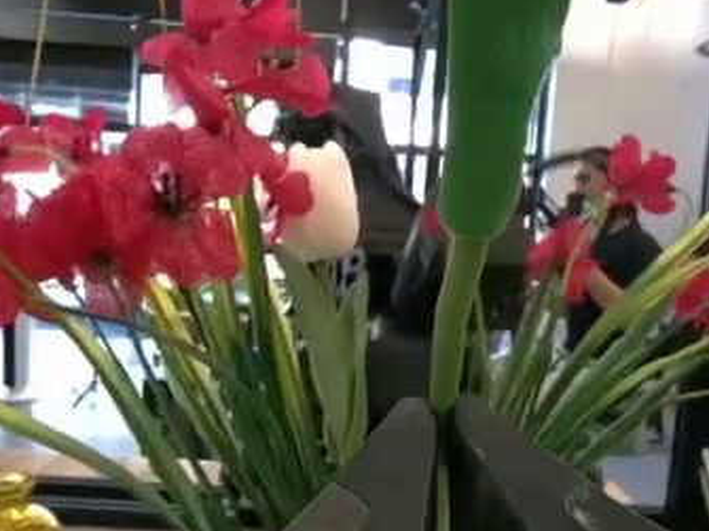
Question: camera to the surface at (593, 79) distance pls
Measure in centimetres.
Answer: approx. 394.6 cm

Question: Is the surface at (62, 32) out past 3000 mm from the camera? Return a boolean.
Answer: true

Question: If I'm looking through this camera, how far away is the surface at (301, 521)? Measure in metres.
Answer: approx. 0.066 m

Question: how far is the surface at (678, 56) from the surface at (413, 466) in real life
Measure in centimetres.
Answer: approx. 446.0 cm

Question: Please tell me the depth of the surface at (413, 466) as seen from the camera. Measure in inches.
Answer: approx. 3.1 in

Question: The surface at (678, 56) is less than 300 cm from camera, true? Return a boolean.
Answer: false

